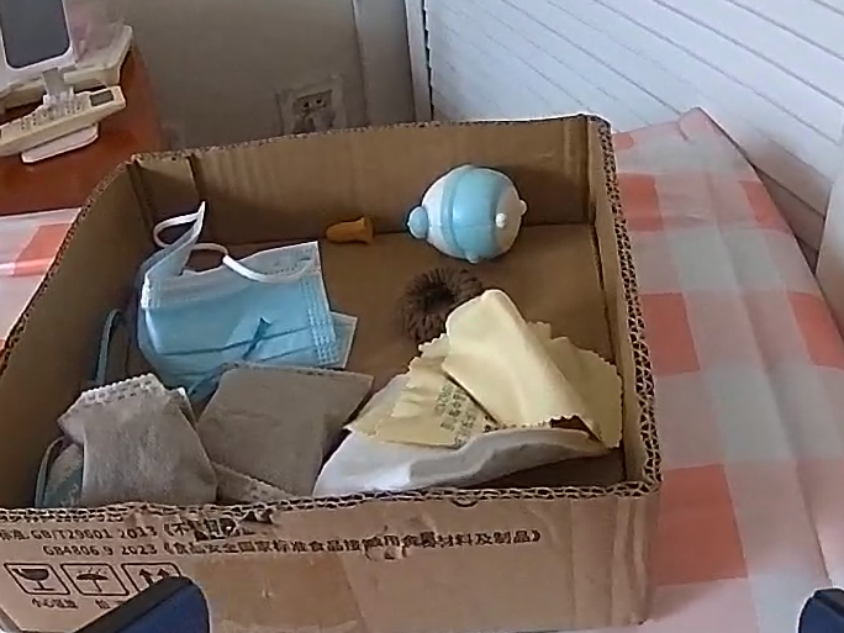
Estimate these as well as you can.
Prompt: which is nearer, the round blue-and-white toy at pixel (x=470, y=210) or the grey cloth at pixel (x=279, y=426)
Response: The grey cloth.

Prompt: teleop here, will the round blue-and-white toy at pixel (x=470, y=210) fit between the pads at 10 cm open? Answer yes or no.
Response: Yes.

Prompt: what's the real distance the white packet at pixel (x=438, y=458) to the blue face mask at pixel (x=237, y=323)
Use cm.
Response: Around 15.6 cm.

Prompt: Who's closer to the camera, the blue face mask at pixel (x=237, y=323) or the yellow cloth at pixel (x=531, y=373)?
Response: The yellow cloth.

